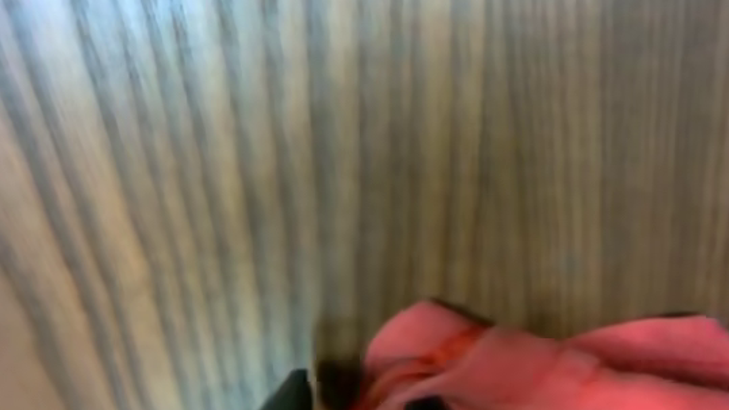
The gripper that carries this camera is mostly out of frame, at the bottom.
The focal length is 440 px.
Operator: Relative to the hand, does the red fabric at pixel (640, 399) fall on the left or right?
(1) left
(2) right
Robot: (2) right
